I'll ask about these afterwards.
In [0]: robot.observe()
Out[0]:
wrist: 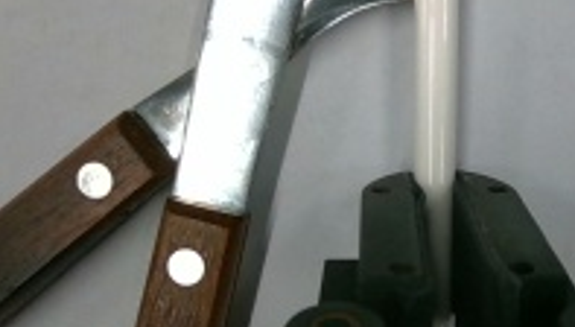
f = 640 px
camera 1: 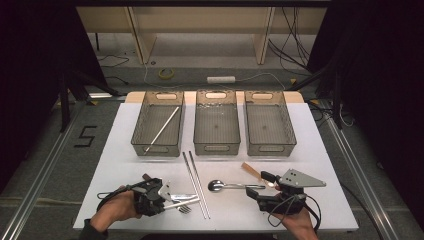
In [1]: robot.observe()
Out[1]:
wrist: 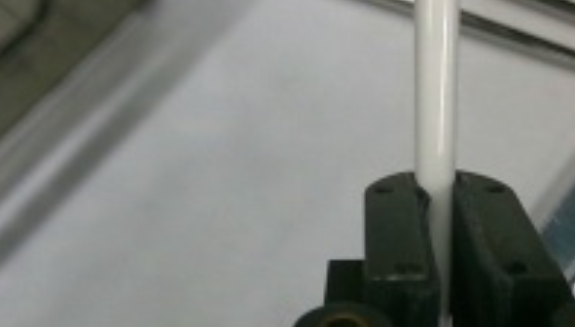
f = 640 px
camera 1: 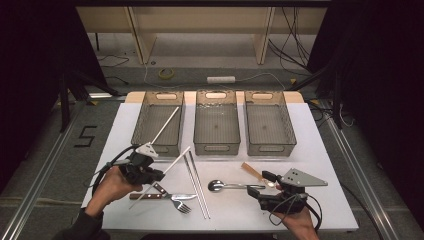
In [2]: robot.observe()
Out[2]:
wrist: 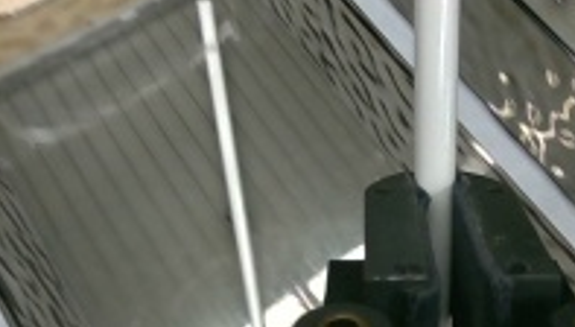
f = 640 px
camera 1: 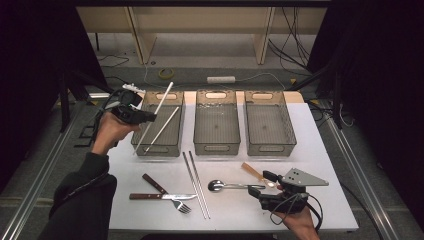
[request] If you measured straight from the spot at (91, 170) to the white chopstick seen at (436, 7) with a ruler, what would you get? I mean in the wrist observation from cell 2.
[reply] 9.7 in
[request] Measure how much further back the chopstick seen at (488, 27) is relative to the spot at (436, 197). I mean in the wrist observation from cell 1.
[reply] The chopstick seen at (488, 27) is 4.2 in farther back.
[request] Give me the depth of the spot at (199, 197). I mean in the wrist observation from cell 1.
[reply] About 7.5 in.
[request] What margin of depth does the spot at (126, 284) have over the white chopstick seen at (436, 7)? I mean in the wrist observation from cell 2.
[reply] The spot at (126, 284) sits 7.7 in further back.
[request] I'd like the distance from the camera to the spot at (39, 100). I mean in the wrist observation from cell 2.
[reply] That's 12.6 in.
